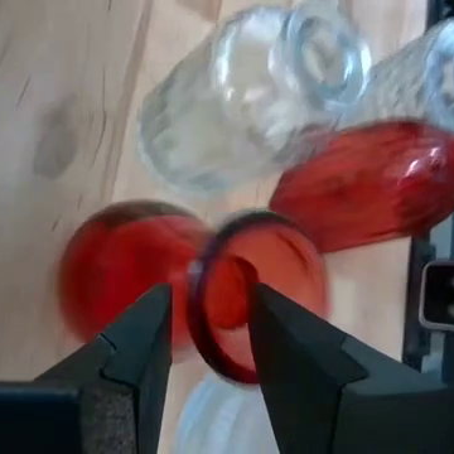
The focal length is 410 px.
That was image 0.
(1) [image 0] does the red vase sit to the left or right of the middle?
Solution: Right.
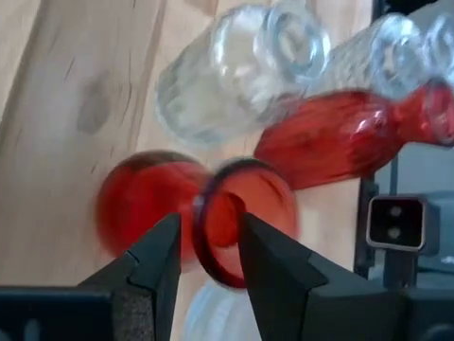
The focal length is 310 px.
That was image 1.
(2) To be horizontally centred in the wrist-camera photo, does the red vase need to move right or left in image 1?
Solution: Left.
